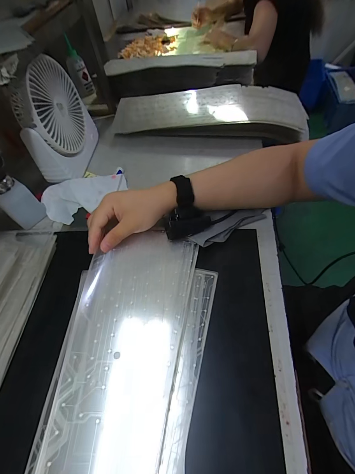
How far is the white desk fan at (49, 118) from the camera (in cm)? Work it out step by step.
Edge pixels: (27, 65), (84, 175)
Physical size ≈ 25.2 cm
Size in the image = √((84 - 27)² + (175 - 65)²) = 124 px
Focal length ≈ 240 px
Depth = focal length × physical size / size in the image = 240 × 25.2 / 124 = 48.8 cm
